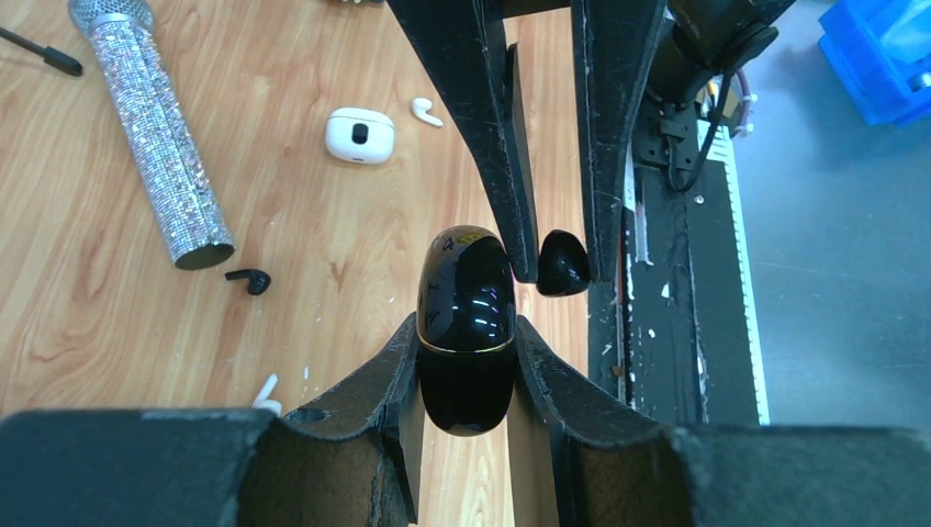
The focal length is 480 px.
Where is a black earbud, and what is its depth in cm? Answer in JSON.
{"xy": [563, 279], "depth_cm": 12.2}
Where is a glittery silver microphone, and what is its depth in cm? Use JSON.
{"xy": [134, 68], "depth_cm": 32.7}
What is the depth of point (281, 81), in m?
0.398
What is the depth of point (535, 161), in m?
0.432
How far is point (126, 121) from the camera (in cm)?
32.0
